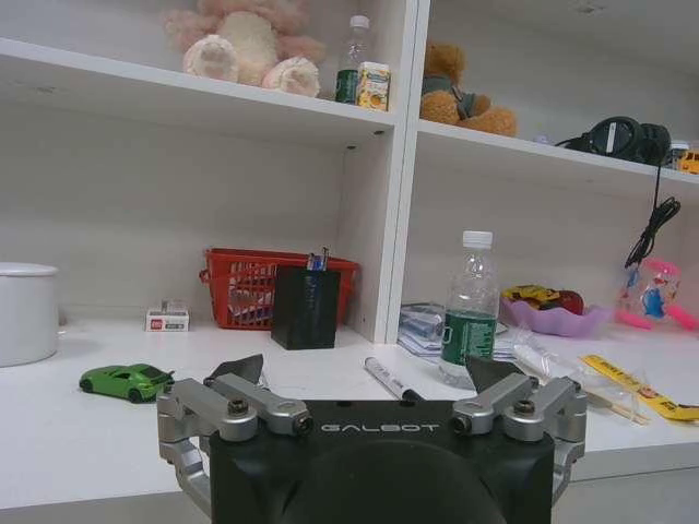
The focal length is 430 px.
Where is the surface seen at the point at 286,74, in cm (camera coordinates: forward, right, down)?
(59.7, -8.0, -26.9)

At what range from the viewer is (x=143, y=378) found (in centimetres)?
36.7

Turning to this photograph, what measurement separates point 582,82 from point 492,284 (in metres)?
0.834

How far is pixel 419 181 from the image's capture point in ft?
2.994

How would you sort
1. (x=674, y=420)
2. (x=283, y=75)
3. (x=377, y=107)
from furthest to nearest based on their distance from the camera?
(x=377, y=107) > (x=283, y=75) > (x=674, y=420)

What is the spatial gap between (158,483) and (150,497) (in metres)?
0.010

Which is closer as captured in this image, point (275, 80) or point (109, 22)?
point (275, 80)

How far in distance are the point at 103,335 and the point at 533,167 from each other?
2.597ft

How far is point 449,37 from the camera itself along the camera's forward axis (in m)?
0.906

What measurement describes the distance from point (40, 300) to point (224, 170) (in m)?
0.418

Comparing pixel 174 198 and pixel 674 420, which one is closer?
pixel 674 420

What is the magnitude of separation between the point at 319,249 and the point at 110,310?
387 millimetres

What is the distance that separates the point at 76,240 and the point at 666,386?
0.928m

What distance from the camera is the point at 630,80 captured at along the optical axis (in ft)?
3.508

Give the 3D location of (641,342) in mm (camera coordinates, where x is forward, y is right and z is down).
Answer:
(863, 607, 155)

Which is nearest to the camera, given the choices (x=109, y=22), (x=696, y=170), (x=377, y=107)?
(x=377, y=107)

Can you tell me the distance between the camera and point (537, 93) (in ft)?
3.246

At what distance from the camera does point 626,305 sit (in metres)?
1.086

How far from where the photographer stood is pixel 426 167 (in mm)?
912

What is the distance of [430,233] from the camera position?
0.935m

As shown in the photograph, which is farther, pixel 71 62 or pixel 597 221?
pixel 597 221

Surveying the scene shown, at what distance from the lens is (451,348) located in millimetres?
478

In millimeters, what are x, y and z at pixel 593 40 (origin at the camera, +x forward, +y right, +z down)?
(990, 586, -529)
